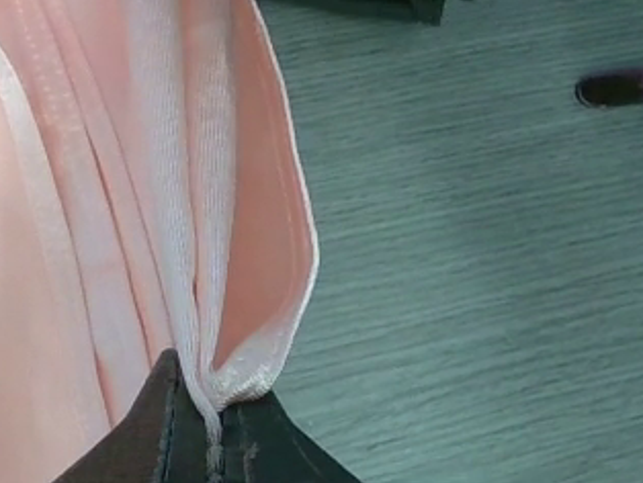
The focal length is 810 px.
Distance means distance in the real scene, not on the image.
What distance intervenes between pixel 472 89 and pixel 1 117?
0.141 m

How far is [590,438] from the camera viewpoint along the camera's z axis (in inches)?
9.96

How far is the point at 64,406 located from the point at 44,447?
0.012m

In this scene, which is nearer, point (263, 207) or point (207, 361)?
point (207, 361)

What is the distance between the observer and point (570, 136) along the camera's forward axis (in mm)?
264

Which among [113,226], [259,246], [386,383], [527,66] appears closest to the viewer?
[259,246]

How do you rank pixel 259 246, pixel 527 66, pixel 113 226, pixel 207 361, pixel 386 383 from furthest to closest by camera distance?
1. pixel 527 66
2. pixel 386 383
3. pixel 113 226
4. pixel 259 246
5. pixel 207 361

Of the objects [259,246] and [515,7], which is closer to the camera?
[259,246]

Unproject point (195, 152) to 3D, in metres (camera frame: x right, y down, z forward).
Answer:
(-0.028, -0.020, 0.179)

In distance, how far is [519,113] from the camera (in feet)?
0.857

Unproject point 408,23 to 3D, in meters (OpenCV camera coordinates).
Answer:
(0.026, -0.067, 0.255)

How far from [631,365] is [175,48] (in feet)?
0.560

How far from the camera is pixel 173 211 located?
17.2 cm

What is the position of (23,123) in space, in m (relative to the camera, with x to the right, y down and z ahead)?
(-0.078, -0.031, 0.204)

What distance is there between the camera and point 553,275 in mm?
257

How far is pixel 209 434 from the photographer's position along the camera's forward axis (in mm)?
113

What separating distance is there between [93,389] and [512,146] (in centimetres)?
14.8

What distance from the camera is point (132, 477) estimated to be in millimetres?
88

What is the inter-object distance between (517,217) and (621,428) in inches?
2.86

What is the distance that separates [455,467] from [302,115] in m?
0.114

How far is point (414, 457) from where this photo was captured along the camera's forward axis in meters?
0.238

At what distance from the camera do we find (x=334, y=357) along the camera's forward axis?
0.236 metres

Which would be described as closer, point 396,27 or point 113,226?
point 113,226
